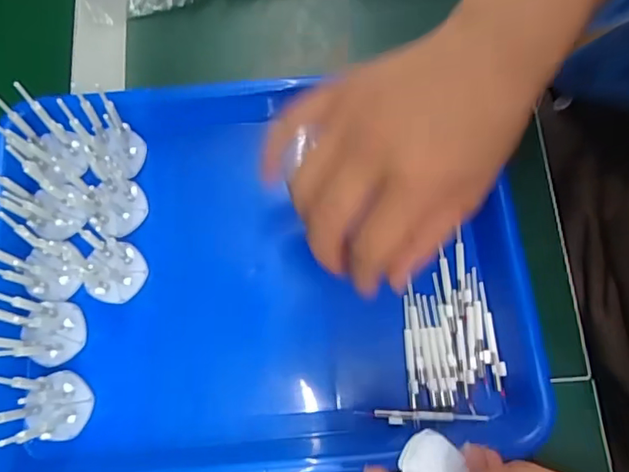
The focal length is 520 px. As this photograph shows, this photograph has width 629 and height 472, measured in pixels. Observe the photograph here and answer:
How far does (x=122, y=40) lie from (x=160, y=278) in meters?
0.194

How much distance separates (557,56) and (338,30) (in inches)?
6.95

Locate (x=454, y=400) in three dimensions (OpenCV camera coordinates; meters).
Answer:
(0.084, 0.100, 0.319)

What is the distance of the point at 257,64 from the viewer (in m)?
0.389

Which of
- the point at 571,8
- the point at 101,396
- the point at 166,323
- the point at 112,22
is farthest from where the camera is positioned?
the point at 112,22

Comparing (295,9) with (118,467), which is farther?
(295,9)

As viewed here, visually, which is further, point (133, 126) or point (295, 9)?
point (295, 9)

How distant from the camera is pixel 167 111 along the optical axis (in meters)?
0.343

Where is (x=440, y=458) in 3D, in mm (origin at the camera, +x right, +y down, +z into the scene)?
(53, 95, 223)

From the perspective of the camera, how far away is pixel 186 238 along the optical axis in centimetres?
35.0

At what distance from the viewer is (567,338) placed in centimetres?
34.8

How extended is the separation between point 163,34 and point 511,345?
0.330 metres

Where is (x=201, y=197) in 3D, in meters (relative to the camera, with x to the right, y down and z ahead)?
(-0.079, -0.027, 0.355)

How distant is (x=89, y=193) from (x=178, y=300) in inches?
3.56

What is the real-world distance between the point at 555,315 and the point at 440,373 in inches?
3.72

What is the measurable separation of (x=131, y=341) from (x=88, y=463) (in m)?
0.074

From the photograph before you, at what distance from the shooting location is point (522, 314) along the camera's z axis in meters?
0.334

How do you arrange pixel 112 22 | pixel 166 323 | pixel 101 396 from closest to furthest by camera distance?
pixel 101 396
pixel 166 323
pixel 112 22

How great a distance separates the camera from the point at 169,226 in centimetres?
34.7

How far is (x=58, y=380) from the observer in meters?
0.299

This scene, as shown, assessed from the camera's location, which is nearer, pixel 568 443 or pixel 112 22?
pixel 568 443

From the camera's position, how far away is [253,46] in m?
0.388

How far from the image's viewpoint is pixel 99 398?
0.306 m
